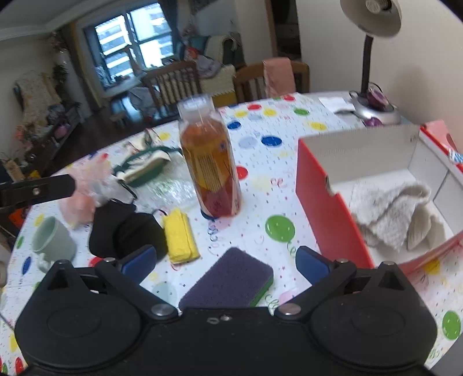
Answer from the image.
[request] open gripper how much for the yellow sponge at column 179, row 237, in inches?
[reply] The real-world width of the yellow sponge at column 179, row 237 is close to 1.6 in.
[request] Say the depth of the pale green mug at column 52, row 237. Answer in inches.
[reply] The pale green mug at column 52, row 237 appears at a camera distance of 10.6 in.
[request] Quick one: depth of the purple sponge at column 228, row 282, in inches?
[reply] The camera is separated from the purple sponge at column 228, row 282 by 9.1 in.
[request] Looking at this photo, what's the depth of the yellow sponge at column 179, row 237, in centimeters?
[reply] From the lens, the yellow sponge at column 179, row 237 is about 29.5 cm away.
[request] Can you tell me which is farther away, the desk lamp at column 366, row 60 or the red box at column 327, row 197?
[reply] As for the desk lamp at column 366, row 60 and the red box at column 327, row 197, the farther away is the desk lamp.
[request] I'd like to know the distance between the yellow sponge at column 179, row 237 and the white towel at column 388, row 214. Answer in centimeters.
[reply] The yellow sponge at column 179, row 237 and the white towel at column 388, row 214 sit about 28.3 cm from each other.
